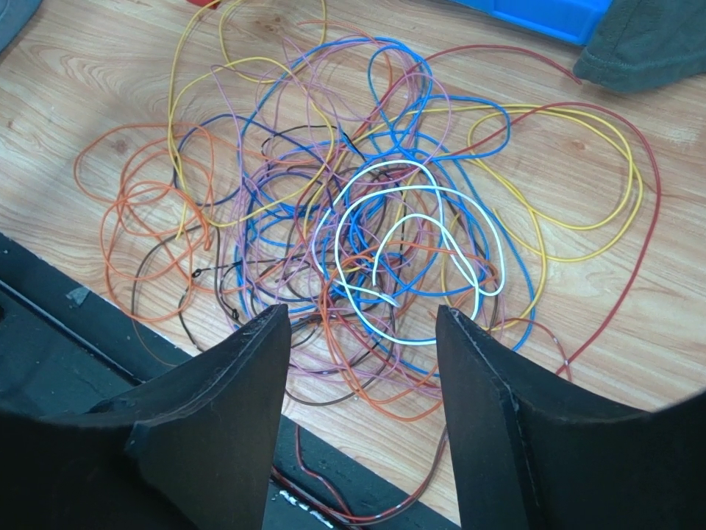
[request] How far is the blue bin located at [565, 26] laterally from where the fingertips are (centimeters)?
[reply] right: 14.0 cm
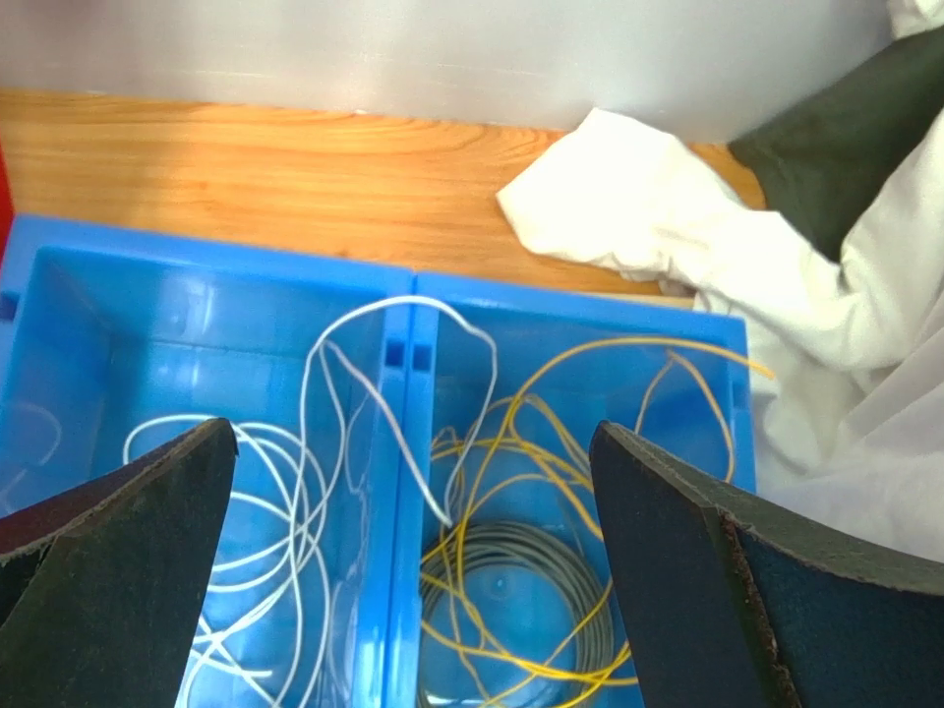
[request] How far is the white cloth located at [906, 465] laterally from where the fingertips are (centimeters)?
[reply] right: 15.5 cm
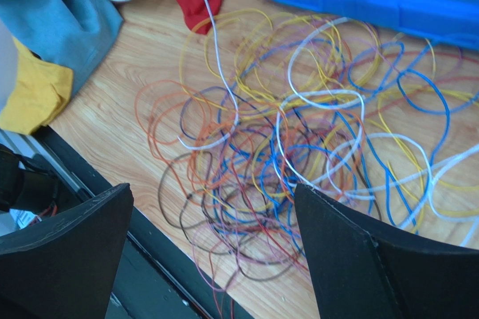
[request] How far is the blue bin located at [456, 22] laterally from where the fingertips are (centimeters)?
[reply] right: 20.7 cm
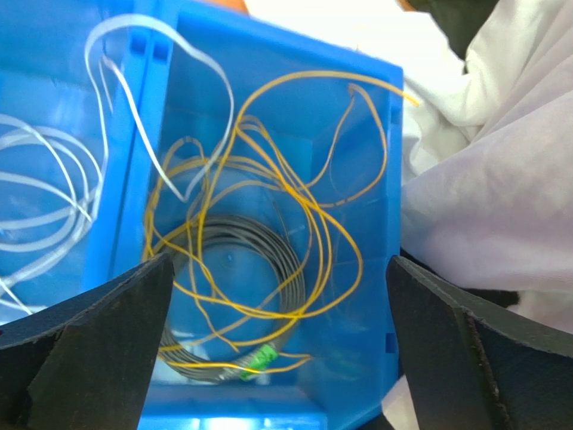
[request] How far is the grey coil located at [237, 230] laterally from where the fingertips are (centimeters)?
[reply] left: 3.4 cm
